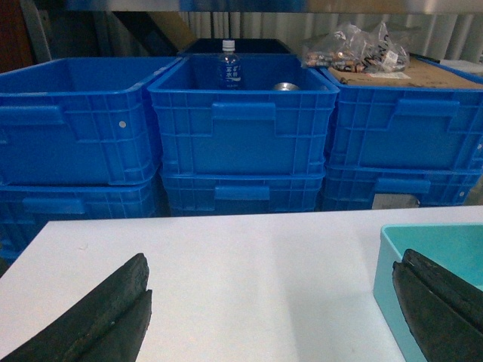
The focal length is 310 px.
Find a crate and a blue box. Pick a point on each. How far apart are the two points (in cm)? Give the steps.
Crate: pixel (257, 130), depth ~ 52.4 cm
Blue box: pixel (388, 127), depth ~ 56.3 cm
Gap in the image plane ~ 24.2 cm
Depth gap = 56.3 - 52.4 = 3.9 cm
Total distance = sqrt(gap in the image plane**2 + depth gap**2) = sqrt(24.2**2 + 3.9**2) = 24.5 cm
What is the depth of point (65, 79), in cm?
74.7
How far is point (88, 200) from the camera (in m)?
0.53
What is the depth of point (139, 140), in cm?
50.6
